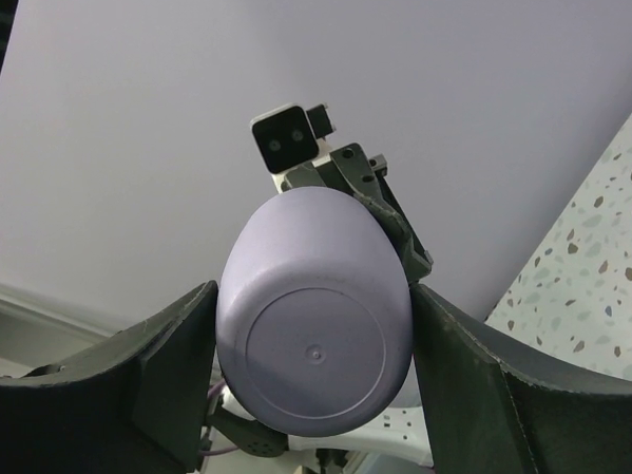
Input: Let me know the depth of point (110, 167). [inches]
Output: 27.0 in
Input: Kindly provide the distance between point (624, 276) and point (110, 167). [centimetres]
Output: 78.6 cm
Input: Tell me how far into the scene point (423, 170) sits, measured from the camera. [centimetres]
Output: 71.0 cm
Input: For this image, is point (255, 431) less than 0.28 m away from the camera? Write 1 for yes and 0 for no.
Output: 0
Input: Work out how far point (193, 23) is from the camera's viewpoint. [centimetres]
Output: 61.6 cm
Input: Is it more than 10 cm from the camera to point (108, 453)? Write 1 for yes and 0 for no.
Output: 0
